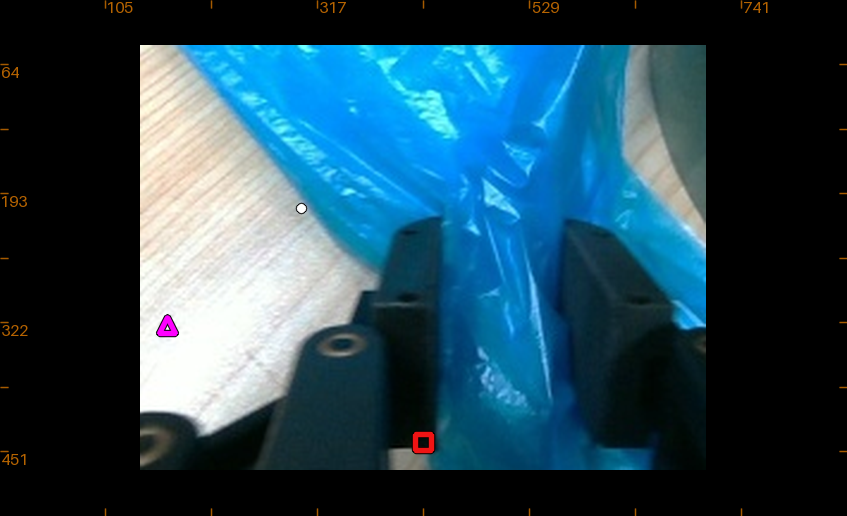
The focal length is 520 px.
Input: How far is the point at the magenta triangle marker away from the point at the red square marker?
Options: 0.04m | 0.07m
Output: 0.07m
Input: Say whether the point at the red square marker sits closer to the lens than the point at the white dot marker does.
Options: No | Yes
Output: Yes
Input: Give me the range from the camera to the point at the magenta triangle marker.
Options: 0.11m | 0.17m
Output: 0.11m
